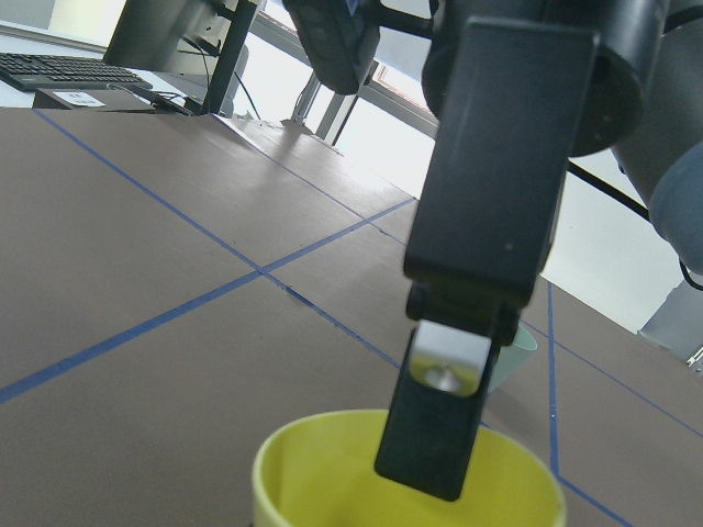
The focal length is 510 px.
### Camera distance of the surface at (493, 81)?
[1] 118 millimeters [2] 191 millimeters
1

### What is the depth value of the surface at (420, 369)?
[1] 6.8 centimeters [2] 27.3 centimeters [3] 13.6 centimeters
3

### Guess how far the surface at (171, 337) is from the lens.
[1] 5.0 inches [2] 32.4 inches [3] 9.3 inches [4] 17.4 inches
4

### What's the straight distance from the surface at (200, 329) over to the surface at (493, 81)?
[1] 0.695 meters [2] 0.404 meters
2

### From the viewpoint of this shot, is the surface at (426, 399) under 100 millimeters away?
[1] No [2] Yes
1

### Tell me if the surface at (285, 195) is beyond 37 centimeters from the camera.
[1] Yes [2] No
1

